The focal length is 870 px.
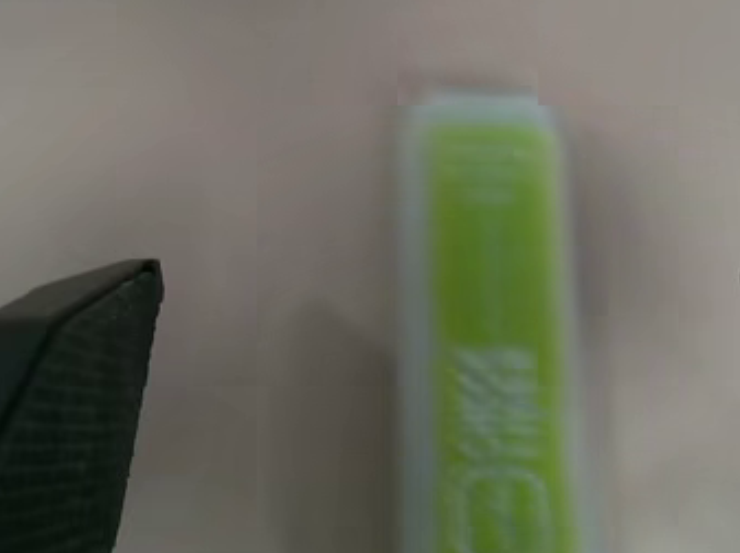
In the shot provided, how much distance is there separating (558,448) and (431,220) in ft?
0.122

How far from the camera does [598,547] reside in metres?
0.115

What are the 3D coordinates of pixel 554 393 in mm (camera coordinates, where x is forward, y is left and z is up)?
(117, -25, -16)

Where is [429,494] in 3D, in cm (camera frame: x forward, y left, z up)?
(11.3, -0.8, -2.8)

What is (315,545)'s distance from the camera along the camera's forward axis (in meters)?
0.115

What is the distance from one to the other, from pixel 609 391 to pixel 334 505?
4.1 cm

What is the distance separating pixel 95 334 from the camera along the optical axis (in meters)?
0.082

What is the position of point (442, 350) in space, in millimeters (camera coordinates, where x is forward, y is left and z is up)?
(119, -10, -10)

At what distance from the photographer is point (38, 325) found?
0.242 ft

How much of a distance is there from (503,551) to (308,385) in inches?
1.37

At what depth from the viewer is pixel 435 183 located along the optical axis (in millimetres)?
130

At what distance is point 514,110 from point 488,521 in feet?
0.211

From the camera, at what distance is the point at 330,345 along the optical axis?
12.7 cm

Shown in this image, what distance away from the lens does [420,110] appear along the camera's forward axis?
5.58 inches

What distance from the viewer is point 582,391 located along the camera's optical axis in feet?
0.405

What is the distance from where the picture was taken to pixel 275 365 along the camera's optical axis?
125 millimetres

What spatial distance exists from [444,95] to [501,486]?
6.7cm

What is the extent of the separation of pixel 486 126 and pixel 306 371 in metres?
0.047
